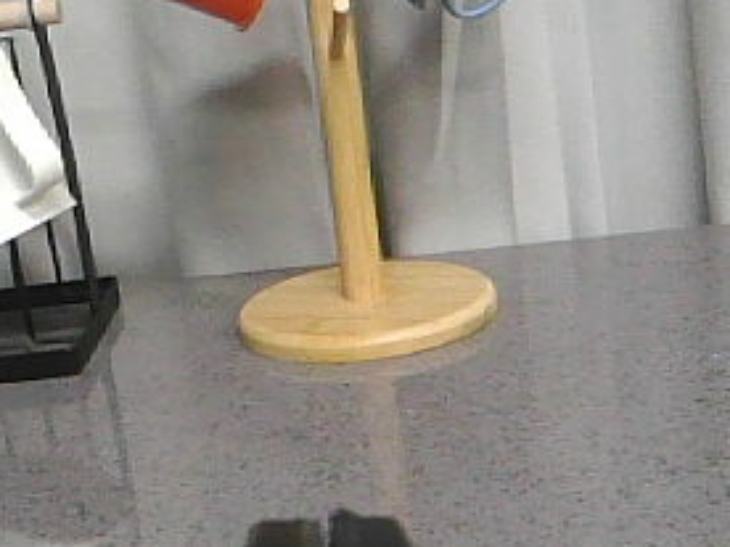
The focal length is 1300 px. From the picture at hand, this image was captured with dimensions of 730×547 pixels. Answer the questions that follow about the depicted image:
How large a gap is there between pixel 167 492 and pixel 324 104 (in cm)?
22.8

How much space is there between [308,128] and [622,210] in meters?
0.192

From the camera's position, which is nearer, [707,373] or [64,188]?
[707,373]

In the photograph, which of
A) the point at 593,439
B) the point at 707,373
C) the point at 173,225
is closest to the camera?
the point at 593,439

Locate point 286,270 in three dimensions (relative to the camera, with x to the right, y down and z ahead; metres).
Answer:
(-0.047, -0.002, 0.787)

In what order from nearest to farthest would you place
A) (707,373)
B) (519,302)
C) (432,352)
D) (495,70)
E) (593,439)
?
(593,439)
(707,373)
(432,352)
(519,302)
(495,70)

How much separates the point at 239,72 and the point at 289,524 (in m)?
0.667

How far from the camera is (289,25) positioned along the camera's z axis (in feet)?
2.451

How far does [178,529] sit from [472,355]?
0.191 meters

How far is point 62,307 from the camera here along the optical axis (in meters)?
0.740

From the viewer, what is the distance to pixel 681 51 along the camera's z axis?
74.6cm

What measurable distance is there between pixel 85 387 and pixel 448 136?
0.871ft

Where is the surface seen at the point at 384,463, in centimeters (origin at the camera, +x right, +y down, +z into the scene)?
(0.8, 7.3, 49.7)

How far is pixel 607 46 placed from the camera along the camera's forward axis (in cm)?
74.4

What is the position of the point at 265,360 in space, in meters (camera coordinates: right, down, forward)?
(-0.048, 0.042, 0.625)

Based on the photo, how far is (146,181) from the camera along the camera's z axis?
79.5cm

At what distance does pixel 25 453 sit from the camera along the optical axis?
0.547 metres

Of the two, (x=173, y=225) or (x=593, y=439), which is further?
(x=173, y=225)

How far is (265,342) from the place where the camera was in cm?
63.4

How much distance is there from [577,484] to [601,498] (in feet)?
0.043

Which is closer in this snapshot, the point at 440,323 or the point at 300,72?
the point at 440,323

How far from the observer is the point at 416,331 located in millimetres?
618

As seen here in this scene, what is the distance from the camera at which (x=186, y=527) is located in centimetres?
46.1
